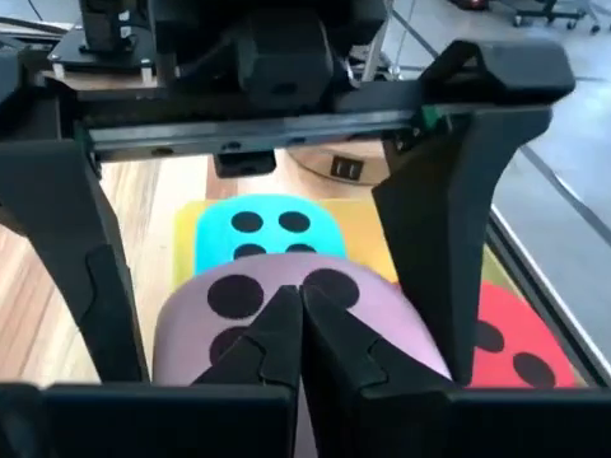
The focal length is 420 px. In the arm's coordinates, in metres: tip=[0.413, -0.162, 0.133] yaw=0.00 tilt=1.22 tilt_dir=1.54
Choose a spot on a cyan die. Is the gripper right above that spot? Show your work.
Cyan die: at (265, 235)
Spot straight below the gripper: below the picture
Offset right in the picture ~ -0.004 m
Offset up in the picture ~ 0.088 m
Picture right, in the arm's axes = (cos(yaw), sin(yaw)) = (cos(0.00), sin(0.00)) = (1.000, 0.000)
Picture up, in the arm's axes = (-sin(yaw), cos(yaw)) = (0.000, 1.000)
Move = offset right * picture right + offset up * picture up = -0.004 * (1.000, 0.000) + 0.088 * (0.000, 1.000) = (-0.004, 0.088) m
New position = tip + move = (0.413, -0.162) + (-0.004, 0.088) = (0.409, -0.074) m
Distance to move = sqrt((-0.004)**2 + 0.088**2) = 0.088 m
Lined up (within 0.02 m)? 0.088 >= 0.02, so no
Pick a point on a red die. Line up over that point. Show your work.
Red die: at (500, 336)
Spot straight below the gripper: below the picture
Offset right in the picture ~ 0.100 m
Offset up in the picture ~ 0.037 m
Picture right, in the arm's axes = (cos(yaw), sin(yaw)) = (cos(0.00), sin(0.00)) = (1.000, 0.000)
Picture up, in the arm's axes = (-sin(yaw), cos(yaw)) = (0.000, 1.000)
Move = offset right * picture right + offset up * picture up = 0.100 * (1.000, 0.000) + 0.037 * (0.000, 1.000) = (0.100, 0.037) m
New position = tip + move = (0.413, -0.162) + (0.100, 0.037) = (0.513, -0.125) m
Distance to move = sqrt(0.100**2 + 0.037**2) = 0.107 m
Already lined up (within 0.02 m)? 0.107 >= 0.02, so no
